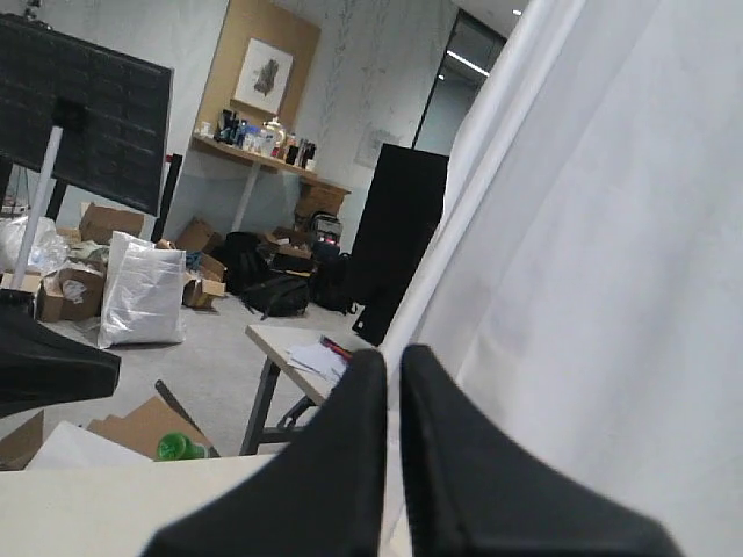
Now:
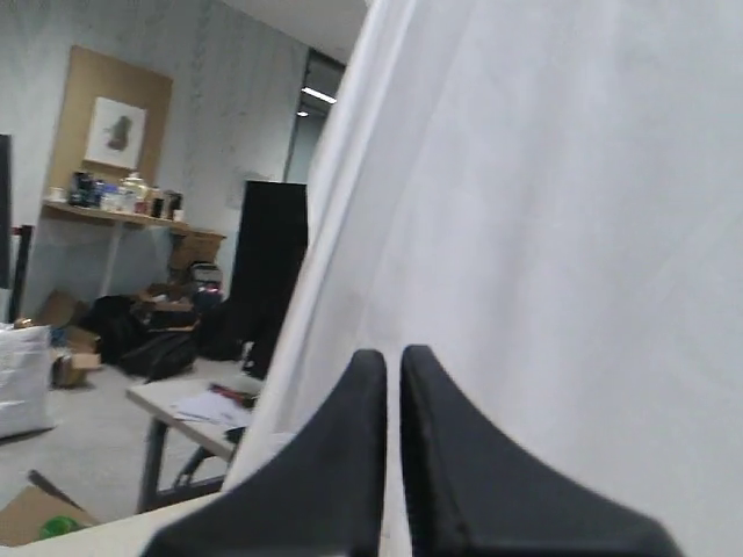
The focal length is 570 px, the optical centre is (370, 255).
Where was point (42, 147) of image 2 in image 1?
[198, 85]
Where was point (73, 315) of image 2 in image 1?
[207, 243]
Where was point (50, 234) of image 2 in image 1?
[196, 166]
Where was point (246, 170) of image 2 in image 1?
[378, 128]
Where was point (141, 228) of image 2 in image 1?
[274, 172]
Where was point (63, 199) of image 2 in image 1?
[210, 134]
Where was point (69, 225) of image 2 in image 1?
[212, 160]
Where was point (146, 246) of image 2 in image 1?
[277, 190]
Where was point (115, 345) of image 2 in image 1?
[240, 277]
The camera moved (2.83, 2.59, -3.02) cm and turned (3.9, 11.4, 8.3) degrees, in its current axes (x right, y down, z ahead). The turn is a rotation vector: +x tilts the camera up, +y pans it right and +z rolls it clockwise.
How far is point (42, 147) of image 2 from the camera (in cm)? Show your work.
Same point in image 1: (198, 85)
Lens distortion: small
Corrected for the turn = (198, 85) rotated by (-3.9, -11.4, -8.3) degrees = (47, 150)
Shift in x = 47 − 42 = 5 px, too small to triangulate
Estimated depth ≈ 422.5 cm
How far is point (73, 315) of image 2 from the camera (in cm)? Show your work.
Same point in image 1: (207, 243)
Lens distortion: small
Corrected for the turn = (207, 243) rotated by (-3.9, -11.4, -8.3) degrees = (78, 317)
Shift in x = 78 − 73 = 5 px, too small to triangulate
Estimated depth ≈ 459.1 cm
